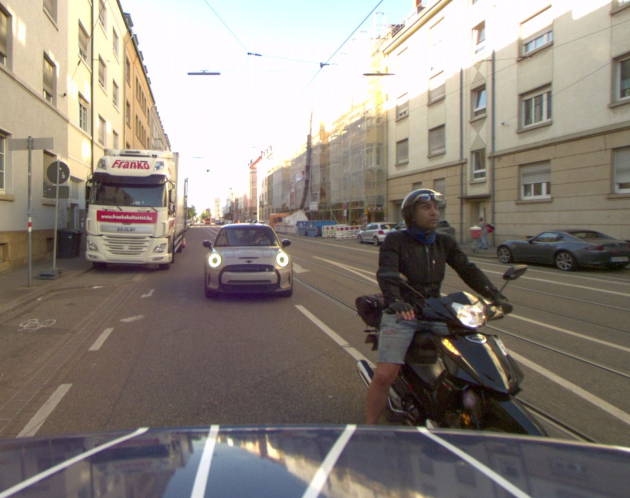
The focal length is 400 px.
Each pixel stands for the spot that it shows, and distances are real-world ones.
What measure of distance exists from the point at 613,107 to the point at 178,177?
15514mm

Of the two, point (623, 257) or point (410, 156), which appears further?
point (410, 156)

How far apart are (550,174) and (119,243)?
1807cm

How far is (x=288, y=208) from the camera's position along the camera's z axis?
64679 millimetres

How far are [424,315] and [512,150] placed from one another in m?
20.9

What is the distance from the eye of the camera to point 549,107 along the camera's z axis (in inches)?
784

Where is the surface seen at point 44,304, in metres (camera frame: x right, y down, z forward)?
(-5.31, 1.13, 6.97)

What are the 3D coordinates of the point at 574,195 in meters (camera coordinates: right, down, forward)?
(9.60, -2.19, 18.71)

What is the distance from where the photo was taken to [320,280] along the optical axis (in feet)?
36.3

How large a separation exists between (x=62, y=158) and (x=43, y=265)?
456 centimetres

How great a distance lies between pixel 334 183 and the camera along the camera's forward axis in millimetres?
38988

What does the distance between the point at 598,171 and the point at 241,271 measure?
15.8 metres

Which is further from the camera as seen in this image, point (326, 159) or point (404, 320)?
point (326, 159)

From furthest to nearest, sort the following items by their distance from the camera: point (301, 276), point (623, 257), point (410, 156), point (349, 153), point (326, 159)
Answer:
point (326, 159)
point (349, 153)
point (410, 156)
point (623, 257)
point (301, 276)

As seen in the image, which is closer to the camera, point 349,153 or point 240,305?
point 240,305

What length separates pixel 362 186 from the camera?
32870 mm

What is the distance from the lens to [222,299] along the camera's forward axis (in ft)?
23.5

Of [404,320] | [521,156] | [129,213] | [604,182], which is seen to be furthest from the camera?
[521,156]

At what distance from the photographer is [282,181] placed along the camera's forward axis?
2400 inches

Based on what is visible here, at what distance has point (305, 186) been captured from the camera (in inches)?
1807

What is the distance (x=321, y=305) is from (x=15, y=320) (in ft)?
17.8

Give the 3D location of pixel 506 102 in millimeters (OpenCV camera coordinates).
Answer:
(8645, -7074, 21776)

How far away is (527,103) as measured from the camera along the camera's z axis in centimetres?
2097
